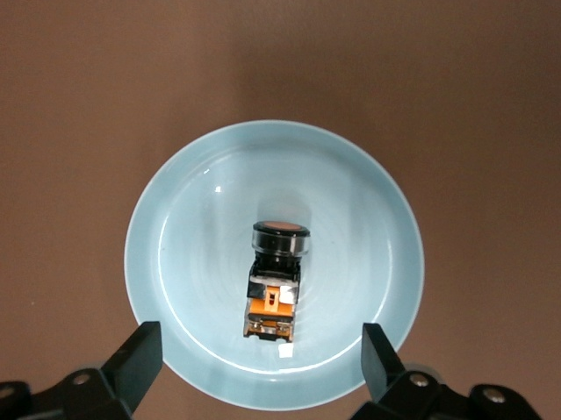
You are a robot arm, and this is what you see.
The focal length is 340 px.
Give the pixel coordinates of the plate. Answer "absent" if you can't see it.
(176, 219)
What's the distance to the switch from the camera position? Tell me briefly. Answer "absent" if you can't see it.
194 millimeters, roughly.
